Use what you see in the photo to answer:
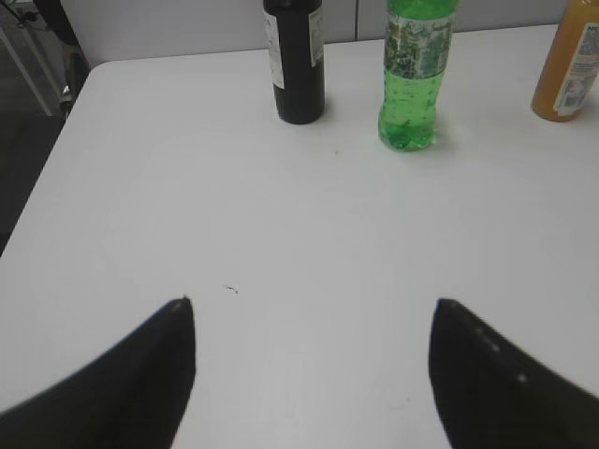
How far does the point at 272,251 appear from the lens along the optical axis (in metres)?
0.40

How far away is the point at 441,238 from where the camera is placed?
402mm

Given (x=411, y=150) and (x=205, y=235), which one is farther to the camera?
(x=411, y=150)

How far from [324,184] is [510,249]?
6.91 inches

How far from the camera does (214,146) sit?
0.49 m

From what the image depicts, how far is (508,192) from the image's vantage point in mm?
437

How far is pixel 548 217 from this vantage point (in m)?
0.41

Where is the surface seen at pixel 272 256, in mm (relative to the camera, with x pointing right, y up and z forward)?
(-26, -39, 394)

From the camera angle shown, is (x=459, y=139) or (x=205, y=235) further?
(x=459, y=139)

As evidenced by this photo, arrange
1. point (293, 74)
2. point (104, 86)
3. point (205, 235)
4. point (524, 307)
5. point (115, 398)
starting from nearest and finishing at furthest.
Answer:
point (115, 398)
point (524, 307)
point (205, 235)
point (293, 74)
point (104, 86)

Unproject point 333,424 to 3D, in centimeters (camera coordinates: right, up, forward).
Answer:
(2.0, -14.0, 30.3)

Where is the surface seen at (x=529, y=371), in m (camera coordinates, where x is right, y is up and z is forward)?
(0.040, -0.029, 0.083)

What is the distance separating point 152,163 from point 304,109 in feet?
0.56

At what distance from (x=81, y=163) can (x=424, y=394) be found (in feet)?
1.29

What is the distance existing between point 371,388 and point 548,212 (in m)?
0.24

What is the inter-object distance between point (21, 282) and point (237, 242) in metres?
0.18

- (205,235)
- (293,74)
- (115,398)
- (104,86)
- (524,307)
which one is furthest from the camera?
(104,86)

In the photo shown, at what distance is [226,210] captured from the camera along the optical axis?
431 mm

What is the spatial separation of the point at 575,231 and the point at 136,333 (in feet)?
1.34

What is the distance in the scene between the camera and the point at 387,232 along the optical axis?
0.41m

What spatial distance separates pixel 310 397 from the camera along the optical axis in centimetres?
31.5

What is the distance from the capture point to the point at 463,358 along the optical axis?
0.318 ft

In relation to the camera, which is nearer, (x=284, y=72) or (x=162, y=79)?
(x=284, y=72)
